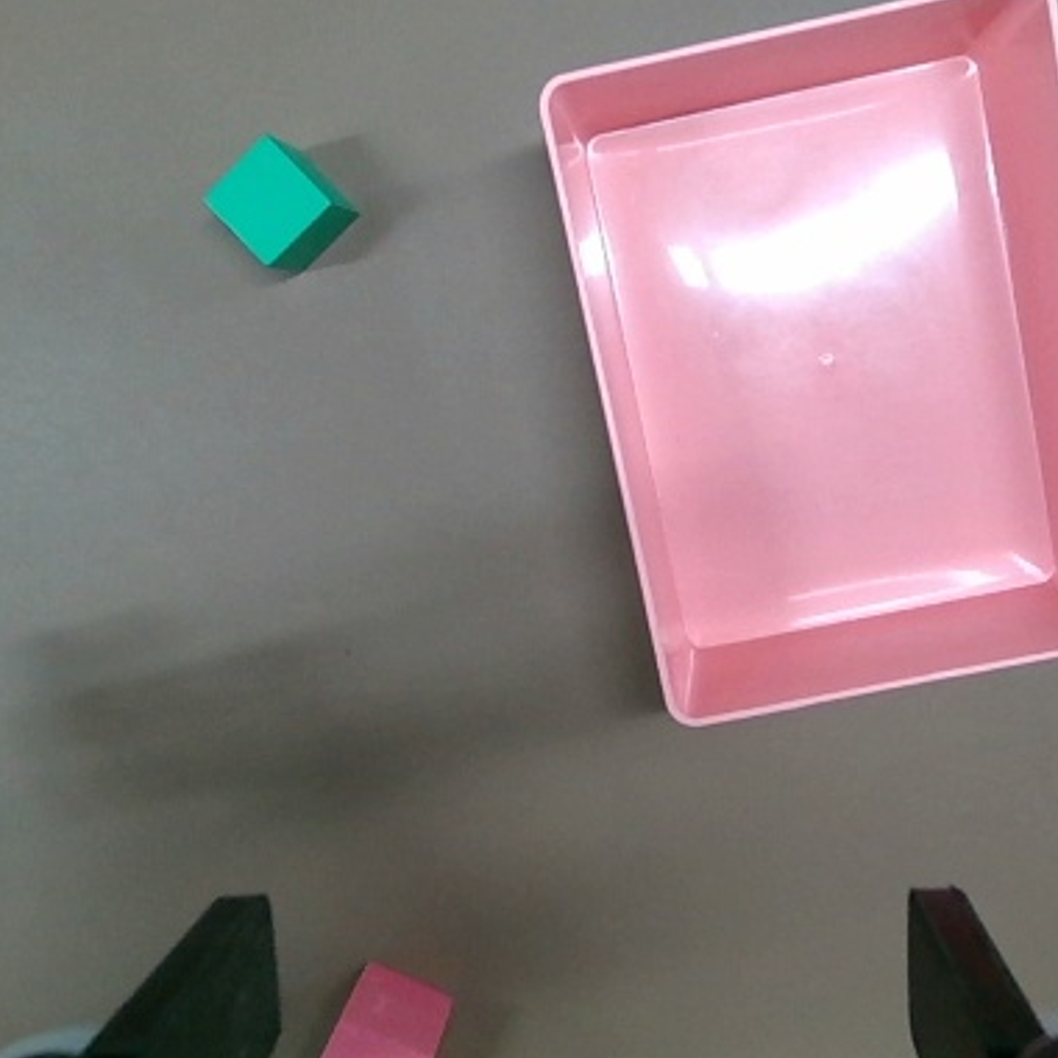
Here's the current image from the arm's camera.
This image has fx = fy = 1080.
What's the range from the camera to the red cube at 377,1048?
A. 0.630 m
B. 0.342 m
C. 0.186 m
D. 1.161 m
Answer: A
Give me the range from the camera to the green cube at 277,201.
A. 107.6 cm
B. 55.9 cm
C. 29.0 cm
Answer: B
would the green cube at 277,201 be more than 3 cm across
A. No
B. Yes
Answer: B
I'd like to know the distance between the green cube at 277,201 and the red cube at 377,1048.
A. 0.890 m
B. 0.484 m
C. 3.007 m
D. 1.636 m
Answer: B
